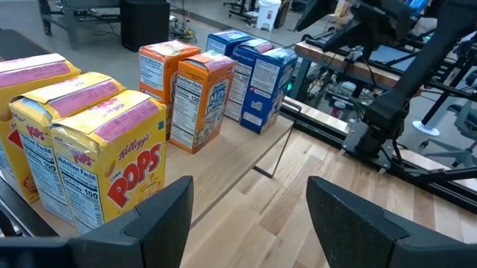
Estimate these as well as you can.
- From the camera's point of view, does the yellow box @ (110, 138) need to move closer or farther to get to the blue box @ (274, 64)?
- farther
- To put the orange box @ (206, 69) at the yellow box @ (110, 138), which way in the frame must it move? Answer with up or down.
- down
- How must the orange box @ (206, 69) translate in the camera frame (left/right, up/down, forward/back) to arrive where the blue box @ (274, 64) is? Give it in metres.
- right: 0.088 meters, up: 0.029 meters and forward: 0.074 meters
